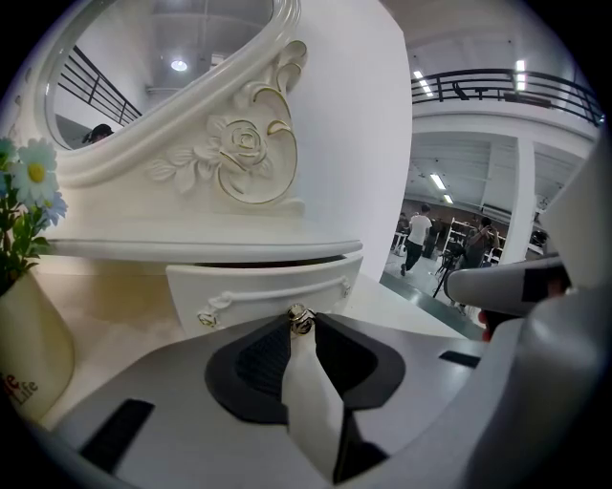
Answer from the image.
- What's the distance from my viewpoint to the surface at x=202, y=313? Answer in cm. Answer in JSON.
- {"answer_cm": 8.9}
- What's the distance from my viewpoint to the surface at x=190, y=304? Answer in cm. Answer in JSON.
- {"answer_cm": 8.4}
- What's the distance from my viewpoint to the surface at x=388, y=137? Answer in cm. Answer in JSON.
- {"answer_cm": 34.3}
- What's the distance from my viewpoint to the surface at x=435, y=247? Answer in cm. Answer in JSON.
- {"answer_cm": 371.7}
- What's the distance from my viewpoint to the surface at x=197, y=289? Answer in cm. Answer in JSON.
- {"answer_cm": 8.5}
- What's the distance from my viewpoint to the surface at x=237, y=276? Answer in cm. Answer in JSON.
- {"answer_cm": 9.5}
